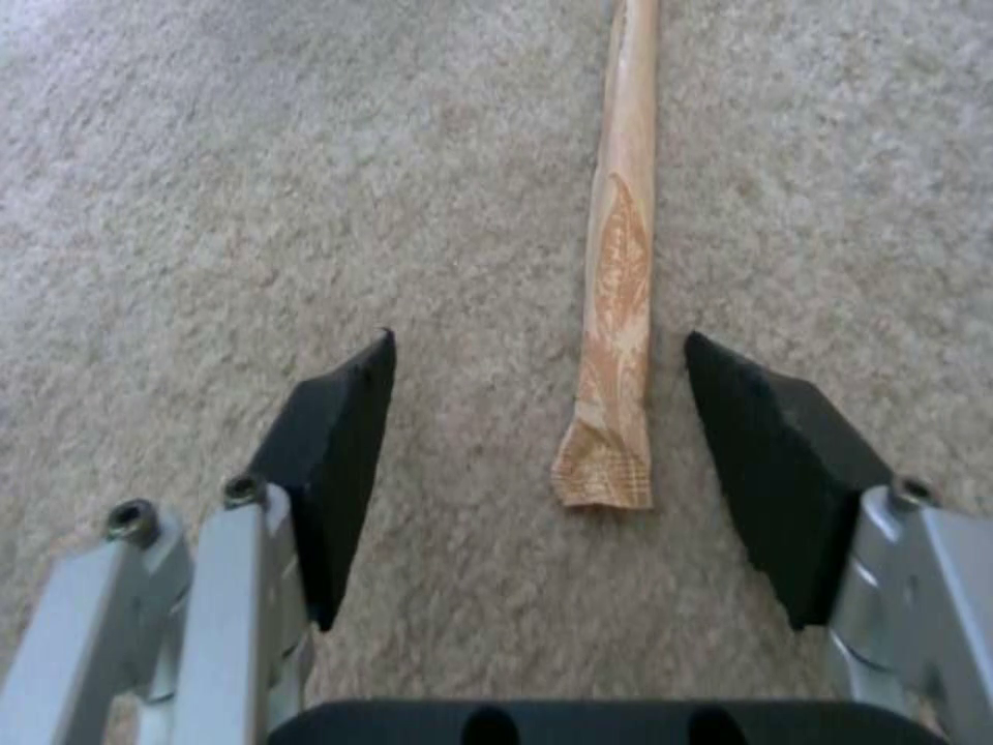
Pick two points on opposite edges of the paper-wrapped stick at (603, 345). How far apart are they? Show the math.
Physical size ≈ 11.8 cm
Edge pixels: (601, 505), (608, 56)
Size in pixels = √((608 - 601)² + (505 - 56)²) = 449 px
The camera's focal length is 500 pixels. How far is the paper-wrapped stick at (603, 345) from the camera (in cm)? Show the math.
Depth = focal length × physical size / size in pixels = 500 × 11.8 / 449 = 13.1 cm
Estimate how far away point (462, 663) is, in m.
0.109
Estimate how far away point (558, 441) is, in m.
0.124
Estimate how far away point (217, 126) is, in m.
0.220
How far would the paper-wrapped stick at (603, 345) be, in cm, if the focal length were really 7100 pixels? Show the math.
Depth = focal length × physical size / size in pixels = 7100 × 11.8 / 449 = 186.6 cm
